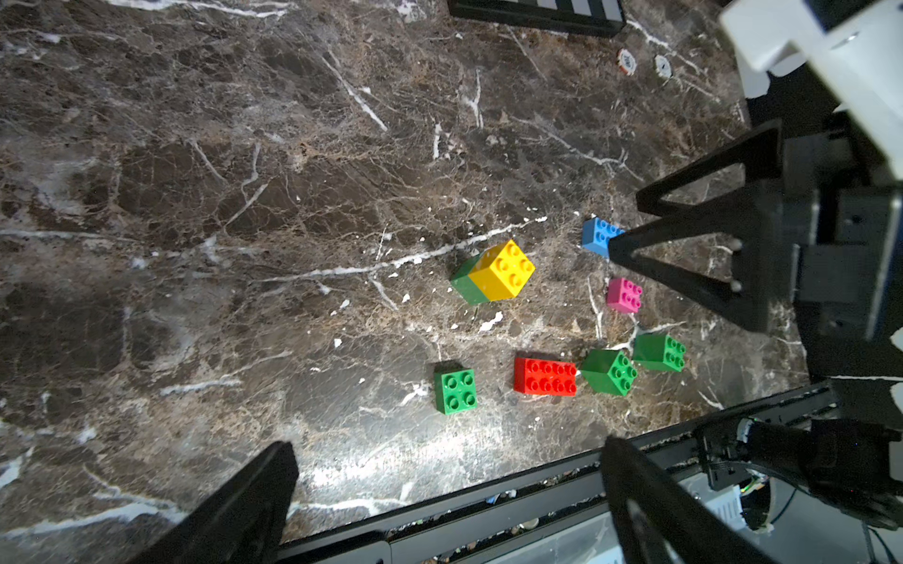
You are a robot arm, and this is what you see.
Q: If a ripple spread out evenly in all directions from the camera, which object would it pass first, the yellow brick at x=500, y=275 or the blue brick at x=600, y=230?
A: The yellow brick
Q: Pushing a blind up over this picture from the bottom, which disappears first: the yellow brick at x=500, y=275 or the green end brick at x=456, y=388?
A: The green end brick
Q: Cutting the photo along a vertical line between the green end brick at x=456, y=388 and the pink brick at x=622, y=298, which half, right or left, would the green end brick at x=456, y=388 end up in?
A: Left
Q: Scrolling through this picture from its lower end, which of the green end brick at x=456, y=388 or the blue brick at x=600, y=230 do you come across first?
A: The green end brick
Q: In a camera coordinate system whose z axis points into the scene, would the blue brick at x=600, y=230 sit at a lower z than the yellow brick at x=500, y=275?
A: No
